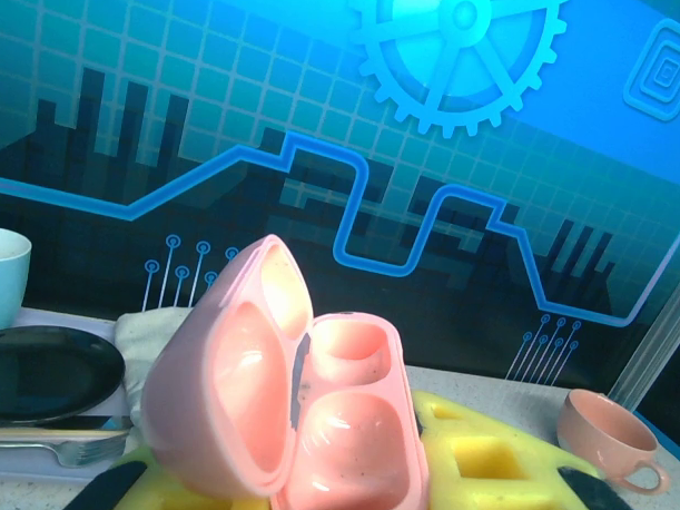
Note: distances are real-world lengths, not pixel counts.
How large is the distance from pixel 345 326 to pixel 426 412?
0.092 ft

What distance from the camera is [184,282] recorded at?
0.568 metres

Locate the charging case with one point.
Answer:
[322, 438]

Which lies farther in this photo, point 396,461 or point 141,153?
point 141,153

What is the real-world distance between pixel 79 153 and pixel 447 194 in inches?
18.19

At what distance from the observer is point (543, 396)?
0.746m

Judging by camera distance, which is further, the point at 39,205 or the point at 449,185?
the point at 449,185

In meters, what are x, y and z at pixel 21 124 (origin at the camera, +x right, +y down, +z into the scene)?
(-0.340, -0.140, 0.462)

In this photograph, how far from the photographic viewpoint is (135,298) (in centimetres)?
56.0

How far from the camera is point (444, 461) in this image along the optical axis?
0.209 feet

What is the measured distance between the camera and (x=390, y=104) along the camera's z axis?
54.5 cm

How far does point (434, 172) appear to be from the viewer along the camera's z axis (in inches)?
23.35

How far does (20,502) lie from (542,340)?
2.434 feet

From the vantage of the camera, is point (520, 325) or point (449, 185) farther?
point (520, 325)

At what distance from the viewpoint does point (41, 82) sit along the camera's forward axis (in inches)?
17.80

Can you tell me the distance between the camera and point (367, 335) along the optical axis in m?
0.098

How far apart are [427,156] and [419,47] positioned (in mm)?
135

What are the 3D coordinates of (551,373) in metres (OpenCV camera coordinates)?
(0.394, 0.221, 0.797)
